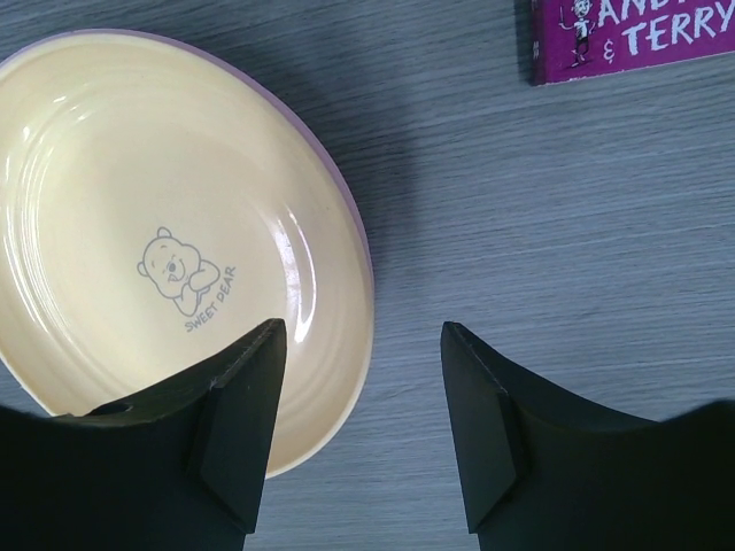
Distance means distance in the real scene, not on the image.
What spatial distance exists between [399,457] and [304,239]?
0.143m

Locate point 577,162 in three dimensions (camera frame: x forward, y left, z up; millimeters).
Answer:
(192, -89, 48)

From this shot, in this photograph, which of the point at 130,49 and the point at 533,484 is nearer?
the point at 533,484

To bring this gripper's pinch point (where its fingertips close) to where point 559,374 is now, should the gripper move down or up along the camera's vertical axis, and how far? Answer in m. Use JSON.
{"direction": "down", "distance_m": 0.033}

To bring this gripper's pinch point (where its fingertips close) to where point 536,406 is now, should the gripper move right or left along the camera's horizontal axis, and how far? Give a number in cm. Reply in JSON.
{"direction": "right", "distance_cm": 3.2}

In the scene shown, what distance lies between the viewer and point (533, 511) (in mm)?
69

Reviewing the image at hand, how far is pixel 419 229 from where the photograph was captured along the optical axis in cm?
21.1

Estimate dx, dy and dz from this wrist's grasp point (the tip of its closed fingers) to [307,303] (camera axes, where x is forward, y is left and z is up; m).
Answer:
(0.065, 0.027, 0.004)

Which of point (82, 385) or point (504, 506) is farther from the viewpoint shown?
point (82, 385)

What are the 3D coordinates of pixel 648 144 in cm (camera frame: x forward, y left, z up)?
(18.7, -11.7, 5.5)

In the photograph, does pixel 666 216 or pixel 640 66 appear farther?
pixel 666 216

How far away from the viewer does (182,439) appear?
0.223 feet

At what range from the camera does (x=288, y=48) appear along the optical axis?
0.620ft

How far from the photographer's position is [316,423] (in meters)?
0.202

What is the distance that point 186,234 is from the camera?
0.211 metres

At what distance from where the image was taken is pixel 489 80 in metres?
0.185

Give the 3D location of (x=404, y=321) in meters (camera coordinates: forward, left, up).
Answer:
(0.229, -0.018, -0.024)

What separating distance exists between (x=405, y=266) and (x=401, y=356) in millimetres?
50

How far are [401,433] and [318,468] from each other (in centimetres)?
5.8

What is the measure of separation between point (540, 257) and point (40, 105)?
8.89 inches

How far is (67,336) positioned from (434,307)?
19.1 cm

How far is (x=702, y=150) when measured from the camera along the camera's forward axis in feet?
0.608

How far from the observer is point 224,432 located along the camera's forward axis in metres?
0.087

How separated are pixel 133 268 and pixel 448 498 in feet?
0.720

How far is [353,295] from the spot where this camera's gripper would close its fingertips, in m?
0.051

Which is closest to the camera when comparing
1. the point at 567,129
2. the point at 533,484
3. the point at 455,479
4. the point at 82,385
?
the point at 533,484

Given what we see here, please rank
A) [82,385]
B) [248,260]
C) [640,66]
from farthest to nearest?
[82,385] → [248,260] → [640,66]
